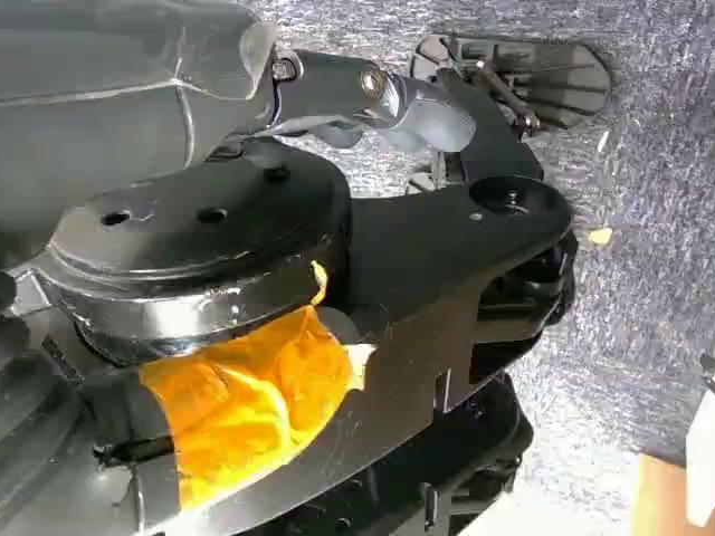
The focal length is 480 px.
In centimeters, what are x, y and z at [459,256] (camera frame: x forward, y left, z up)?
(19.7, -4.2, 0.5)

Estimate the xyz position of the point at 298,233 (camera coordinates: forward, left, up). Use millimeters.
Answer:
(144, 18, 10)

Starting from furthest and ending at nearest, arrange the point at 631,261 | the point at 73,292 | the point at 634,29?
1. the point at 631,261
2. the point at 634,29
3. the point at 73,292

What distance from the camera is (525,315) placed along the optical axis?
0.219m

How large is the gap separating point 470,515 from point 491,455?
4.9 cm

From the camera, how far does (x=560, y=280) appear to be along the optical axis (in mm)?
226

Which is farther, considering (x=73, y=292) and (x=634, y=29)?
(x=634, y=29)

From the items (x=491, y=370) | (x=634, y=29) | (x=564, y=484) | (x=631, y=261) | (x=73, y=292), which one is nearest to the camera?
(x=73, y=292)

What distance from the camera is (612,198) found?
0.535 m

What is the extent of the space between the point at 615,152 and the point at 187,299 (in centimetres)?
51.5

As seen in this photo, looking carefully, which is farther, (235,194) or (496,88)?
(496,88)

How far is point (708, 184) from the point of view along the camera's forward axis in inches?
18.95

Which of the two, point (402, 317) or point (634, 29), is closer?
point (402, 317)

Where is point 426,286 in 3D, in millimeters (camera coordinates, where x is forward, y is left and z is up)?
(180, -26, -7)

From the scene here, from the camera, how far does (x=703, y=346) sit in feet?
1.884

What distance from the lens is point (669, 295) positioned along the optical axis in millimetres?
562

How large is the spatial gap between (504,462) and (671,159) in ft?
1.210

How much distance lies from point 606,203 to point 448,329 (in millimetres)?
436

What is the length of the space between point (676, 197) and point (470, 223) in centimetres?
40.6

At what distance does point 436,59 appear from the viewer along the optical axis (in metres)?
0.532

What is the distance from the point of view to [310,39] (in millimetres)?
604

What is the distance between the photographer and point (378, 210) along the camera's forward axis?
22.5cm

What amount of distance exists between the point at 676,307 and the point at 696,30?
304mm
